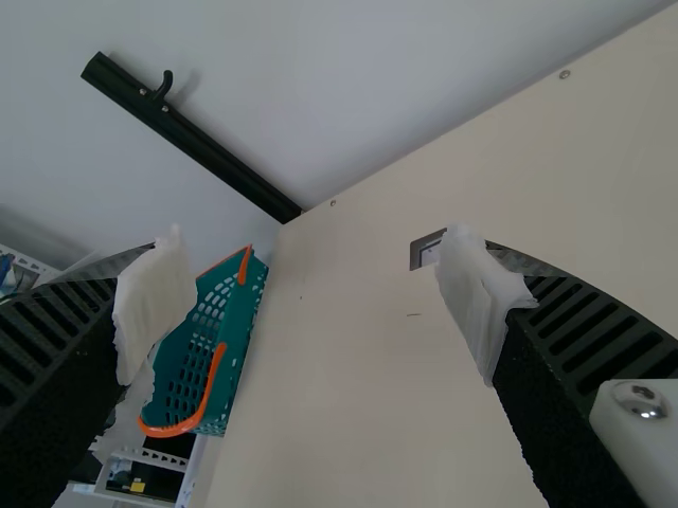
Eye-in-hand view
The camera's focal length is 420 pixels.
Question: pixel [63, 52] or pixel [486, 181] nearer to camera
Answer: pixel [486, 181]

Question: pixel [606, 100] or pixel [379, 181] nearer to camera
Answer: pixel [606, 100]

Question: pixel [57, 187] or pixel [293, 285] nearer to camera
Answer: pixel [293, 285]

